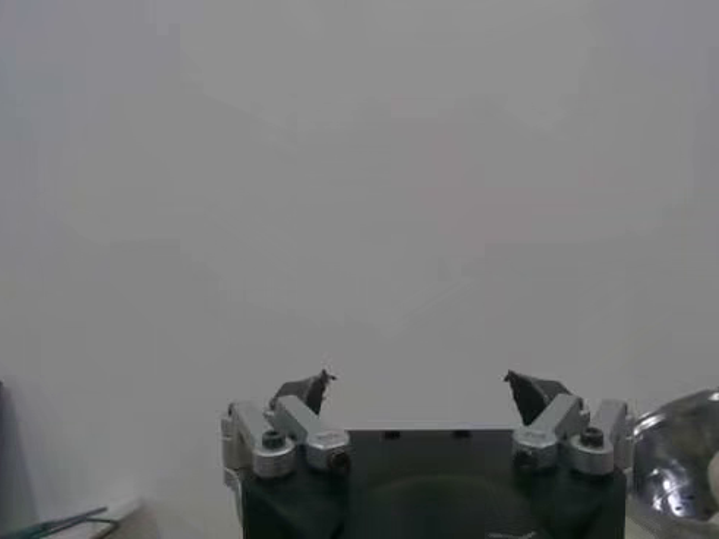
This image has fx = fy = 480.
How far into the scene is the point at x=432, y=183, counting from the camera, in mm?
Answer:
682
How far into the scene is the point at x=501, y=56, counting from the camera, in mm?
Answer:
670
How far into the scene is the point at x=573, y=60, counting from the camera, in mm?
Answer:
648
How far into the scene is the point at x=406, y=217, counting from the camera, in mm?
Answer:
688
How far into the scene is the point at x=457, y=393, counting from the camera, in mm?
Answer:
663
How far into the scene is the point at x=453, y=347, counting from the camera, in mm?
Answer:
666
